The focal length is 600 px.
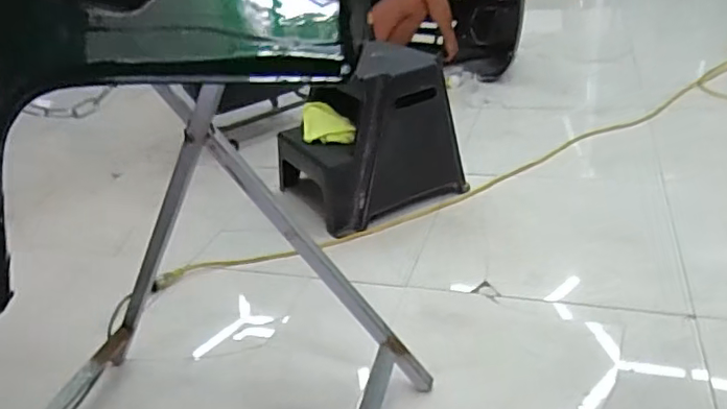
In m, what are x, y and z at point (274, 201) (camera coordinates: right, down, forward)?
(-0.149, -0.004, 0.992)

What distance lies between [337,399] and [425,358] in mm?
188

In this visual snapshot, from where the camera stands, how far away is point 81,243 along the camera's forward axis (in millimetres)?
2127

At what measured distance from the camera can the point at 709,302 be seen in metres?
1.223

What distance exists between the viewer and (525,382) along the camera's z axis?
42.92 inches

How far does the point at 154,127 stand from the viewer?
240.7 centimetres

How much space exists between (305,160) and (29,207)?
976mm

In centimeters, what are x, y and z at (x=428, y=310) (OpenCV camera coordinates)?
(13.9, 22.6, 126.8)

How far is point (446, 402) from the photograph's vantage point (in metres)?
1.093

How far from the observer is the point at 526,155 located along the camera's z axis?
6.407 feet

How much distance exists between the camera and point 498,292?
1.360 metres

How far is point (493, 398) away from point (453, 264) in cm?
48.3

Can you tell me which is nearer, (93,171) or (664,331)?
(664,331)

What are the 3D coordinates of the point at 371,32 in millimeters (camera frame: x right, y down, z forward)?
(34, -736, 2552)

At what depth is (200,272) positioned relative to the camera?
1561 mm

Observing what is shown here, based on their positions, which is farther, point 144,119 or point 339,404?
point 144,119

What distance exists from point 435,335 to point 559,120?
119.9cm

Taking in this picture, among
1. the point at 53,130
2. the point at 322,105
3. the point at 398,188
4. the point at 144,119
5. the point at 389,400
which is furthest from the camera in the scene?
the point at 144,119

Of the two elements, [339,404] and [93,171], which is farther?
[93,171]

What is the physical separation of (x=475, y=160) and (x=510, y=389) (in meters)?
1.052

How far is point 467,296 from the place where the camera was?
1296mm

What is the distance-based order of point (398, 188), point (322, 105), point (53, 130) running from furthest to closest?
point (53, 130) > point (322, 105) > point (398, 188)

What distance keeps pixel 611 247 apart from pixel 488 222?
13.75 inches
